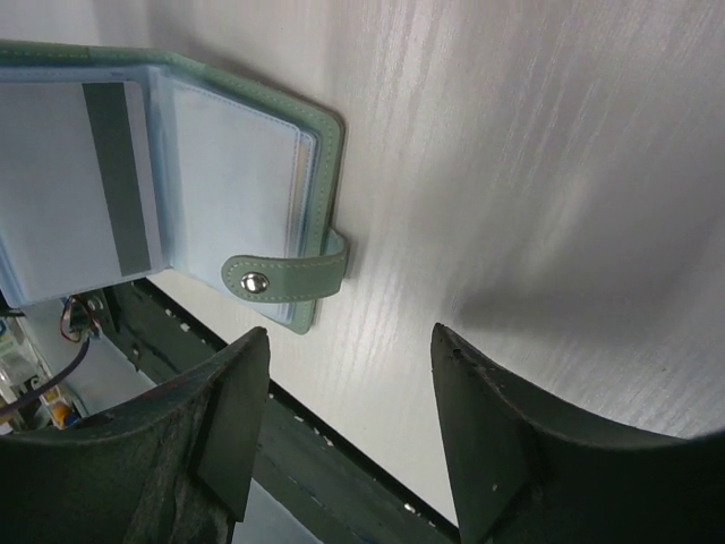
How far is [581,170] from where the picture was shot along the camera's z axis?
10.4cm

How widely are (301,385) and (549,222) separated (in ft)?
0.55

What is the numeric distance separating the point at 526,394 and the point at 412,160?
0.244 ft

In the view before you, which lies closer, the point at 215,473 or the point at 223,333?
the point at 215,473

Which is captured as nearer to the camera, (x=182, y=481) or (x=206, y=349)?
(x=182, y=481)

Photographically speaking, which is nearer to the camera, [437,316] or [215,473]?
[215,473]

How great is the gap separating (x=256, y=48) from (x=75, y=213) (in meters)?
0.09

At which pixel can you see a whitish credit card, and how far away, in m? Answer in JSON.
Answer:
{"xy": [68, 181], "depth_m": 0.162}

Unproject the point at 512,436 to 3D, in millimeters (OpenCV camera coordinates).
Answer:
(25, 27, 74)

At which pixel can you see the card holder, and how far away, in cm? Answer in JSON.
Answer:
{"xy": [238, 170], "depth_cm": 16.5}

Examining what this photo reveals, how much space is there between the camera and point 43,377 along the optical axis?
2.671ft

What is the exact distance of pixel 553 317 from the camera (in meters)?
0.13

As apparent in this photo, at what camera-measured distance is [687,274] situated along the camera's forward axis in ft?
0.33

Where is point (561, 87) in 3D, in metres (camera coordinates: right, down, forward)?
(0.045, -0.042, 0.099)

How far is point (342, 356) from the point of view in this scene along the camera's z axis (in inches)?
7.96

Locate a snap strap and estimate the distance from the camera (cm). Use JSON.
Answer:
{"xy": [284, 275], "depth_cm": 15.5}

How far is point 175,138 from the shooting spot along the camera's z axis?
17.1 cm

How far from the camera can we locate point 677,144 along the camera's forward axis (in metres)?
0.09

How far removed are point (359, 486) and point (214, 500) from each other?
174 millimetres

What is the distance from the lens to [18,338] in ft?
2.66
